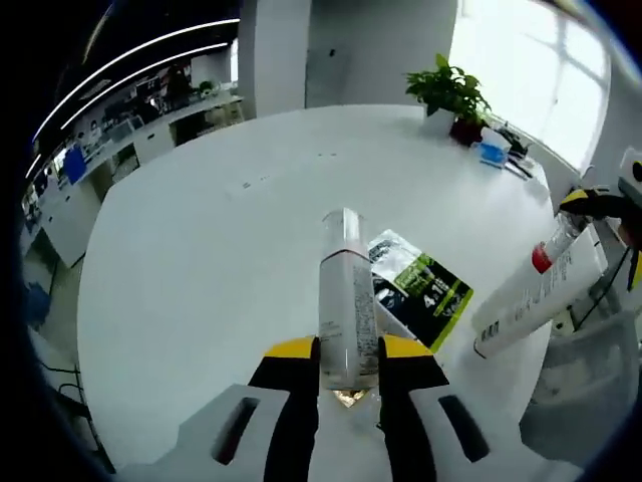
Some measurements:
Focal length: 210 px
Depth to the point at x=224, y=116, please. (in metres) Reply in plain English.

About 2.333 meters from the camera.

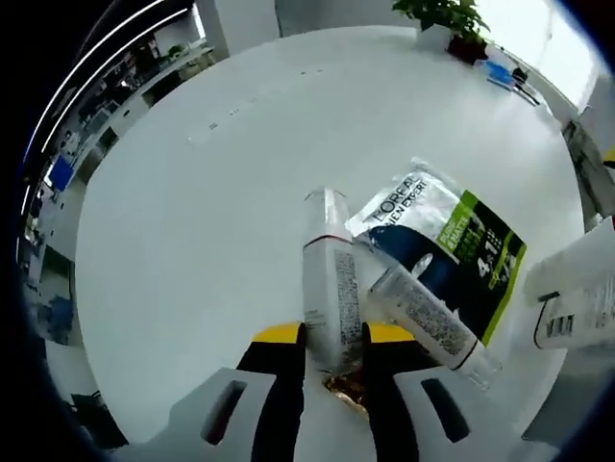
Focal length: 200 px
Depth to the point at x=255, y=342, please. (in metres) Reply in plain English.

About 0.081 meters from the camera.

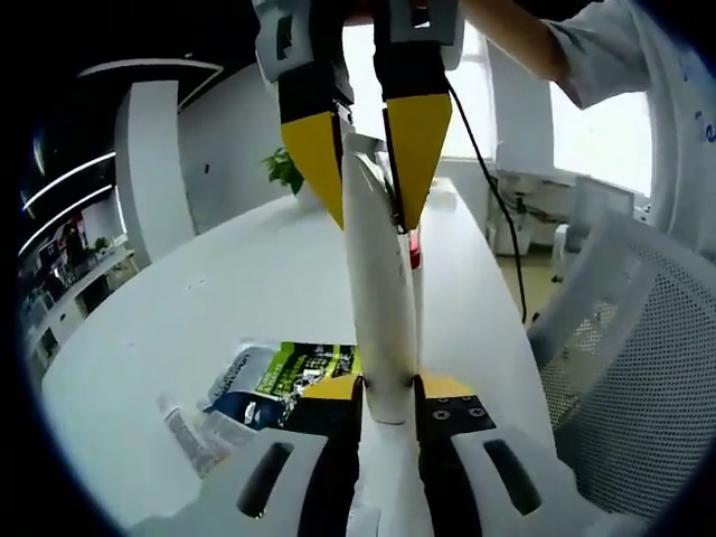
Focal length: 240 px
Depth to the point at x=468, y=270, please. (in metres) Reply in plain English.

About 0.365 meters from the camera.

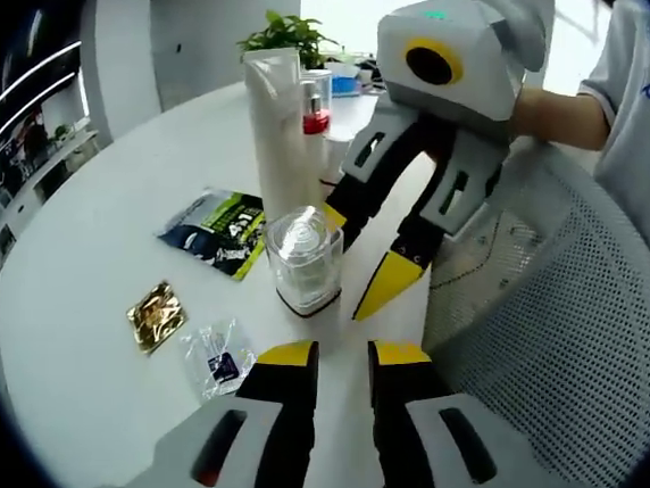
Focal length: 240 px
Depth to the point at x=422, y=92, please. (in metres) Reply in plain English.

About 0.099 meters from the camera.

